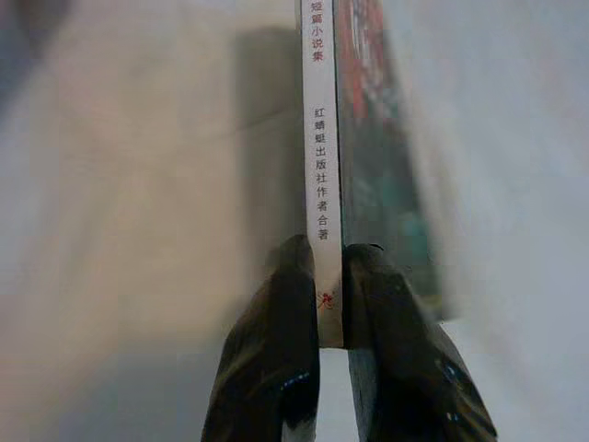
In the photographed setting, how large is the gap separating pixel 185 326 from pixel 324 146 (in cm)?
9.6

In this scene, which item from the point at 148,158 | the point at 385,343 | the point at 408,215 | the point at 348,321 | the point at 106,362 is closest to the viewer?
the point at 385,343

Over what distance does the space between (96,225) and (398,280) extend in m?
0.13

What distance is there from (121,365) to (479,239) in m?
0.20

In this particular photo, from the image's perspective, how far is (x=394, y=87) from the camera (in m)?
0.26

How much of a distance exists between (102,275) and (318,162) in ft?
0.34

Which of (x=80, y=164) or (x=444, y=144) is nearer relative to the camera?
(x=80, y=164)

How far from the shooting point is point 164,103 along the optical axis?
192mm

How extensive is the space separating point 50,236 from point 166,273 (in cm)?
4.6

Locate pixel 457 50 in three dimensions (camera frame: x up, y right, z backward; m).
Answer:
(0.147, 0.136, -0.318)

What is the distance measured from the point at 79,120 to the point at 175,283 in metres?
0.09

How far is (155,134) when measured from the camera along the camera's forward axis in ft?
0.60

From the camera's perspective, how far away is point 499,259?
0.740 ft

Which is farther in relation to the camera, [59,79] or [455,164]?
[455,164]

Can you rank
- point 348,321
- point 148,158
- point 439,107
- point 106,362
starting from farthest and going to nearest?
point 439,107
point 148,158
point 106,362
point 348,321

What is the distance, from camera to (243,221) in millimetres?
178

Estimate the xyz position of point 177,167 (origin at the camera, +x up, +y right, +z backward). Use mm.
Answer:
(26, -58, -179)

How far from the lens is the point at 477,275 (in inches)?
8.45

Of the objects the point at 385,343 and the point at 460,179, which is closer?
the point at 385,343

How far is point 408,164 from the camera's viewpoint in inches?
9.26

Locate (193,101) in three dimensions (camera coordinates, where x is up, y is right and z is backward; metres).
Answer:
(0.064, -0.055, -0.199)

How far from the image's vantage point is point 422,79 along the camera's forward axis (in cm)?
28.1

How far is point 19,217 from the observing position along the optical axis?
0.15 m
